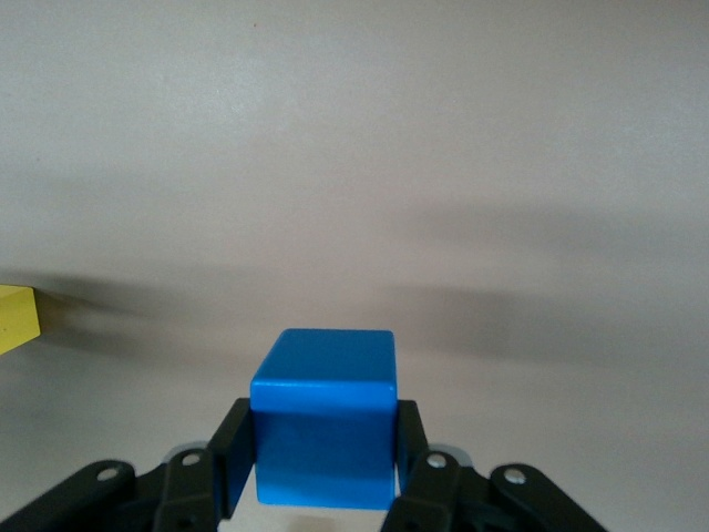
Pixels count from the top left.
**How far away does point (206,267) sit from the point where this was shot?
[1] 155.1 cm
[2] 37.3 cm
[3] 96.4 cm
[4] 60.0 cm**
2

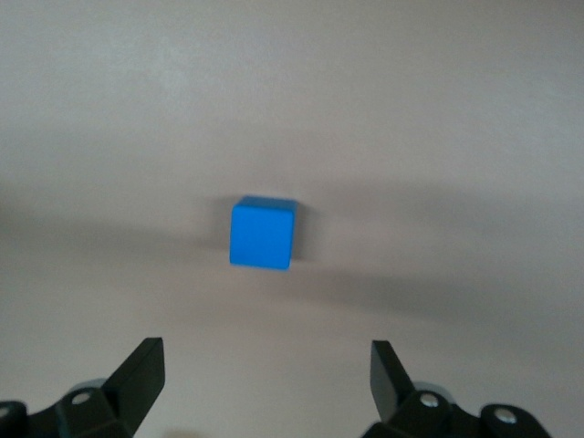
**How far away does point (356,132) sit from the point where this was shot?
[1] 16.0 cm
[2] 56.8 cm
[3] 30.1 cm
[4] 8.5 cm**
3

